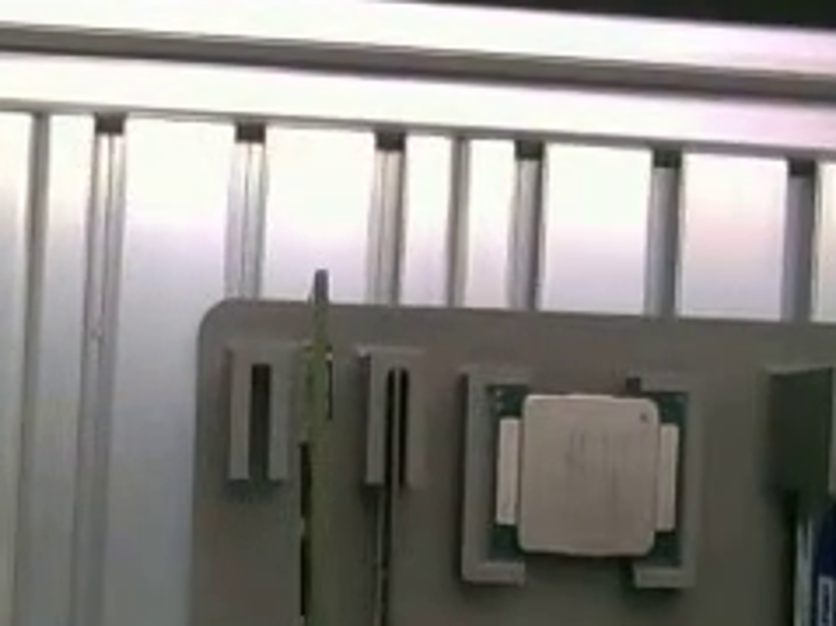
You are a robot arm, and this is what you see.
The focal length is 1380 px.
- required jaw opening for the square silver processor chip at x=585, y=445 (centimetres): 3.8
- the square silver processor chip at x=585, y=445 depth value (centimetres): 37.3
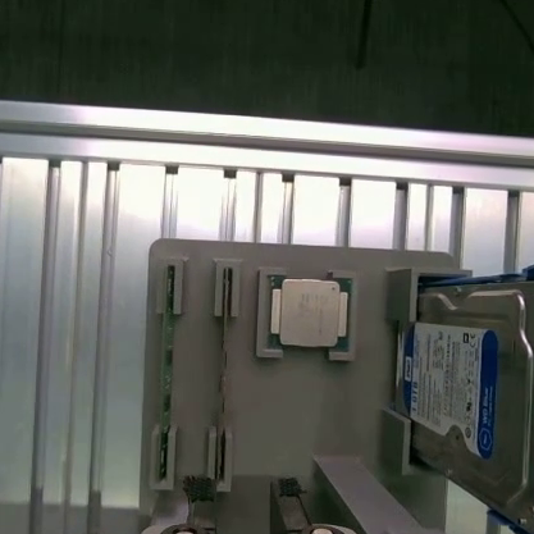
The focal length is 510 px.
- required jaw opening for the square silver processor at x=310, y=302 (centimetres): 3.9
- the square silver processor at x=310, y=302 depth value (centimetres): 32.5
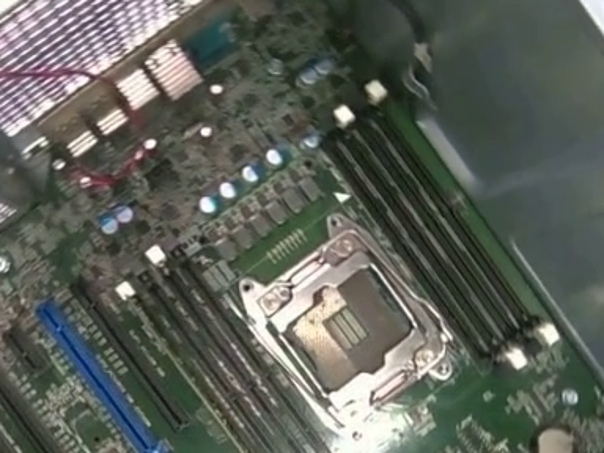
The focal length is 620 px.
- required jaw opening for the CPU socket (centimetres): 7.6
- the motherboard depth value (centimetres): 31.5
